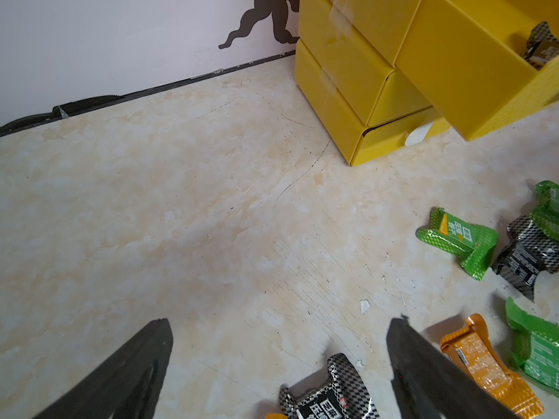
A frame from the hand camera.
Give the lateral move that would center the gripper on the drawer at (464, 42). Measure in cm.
13 to the right
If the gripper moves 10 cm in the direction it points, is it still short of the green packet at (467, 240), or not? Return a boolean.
true
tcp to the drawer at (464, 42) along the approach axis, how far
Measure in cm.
12
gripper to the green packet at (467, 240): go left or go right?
right
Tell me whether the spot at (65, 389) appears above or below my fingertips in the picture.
below
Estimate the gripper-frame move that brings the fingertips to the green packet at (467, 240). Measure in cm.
23 to the right, then 8 down, then 17 forward
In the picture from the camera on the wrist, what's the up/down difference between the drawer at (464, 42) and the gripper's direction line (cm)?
11 up
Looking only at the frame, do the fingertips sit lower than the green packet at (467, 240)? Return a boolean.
true
